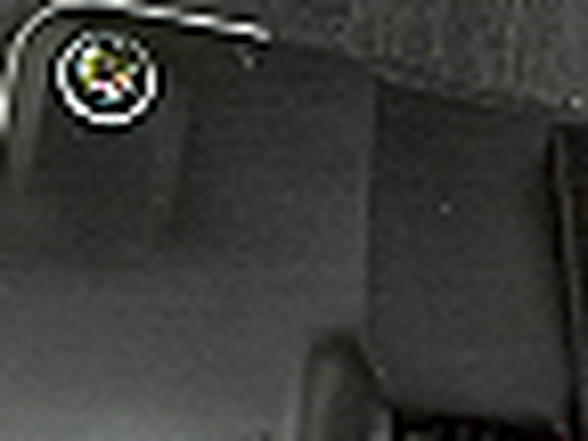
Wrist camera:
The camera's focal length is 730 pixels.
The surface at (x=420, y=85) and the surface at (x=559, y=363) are 15.5 inches apart.
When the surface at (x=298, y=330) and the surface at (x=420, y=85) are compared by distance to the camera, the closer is the surface at (x=298, y=330).
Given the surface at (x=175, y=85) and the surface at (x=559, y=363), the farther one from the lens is the surface at (x=559, y=363).
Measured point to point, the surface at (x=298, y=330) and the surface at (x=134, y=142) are 5.7 inches apart.
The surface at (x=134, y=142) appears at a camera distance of 16.9 inches.
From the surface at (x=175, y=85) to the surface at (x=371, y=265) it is 6.9 inches.
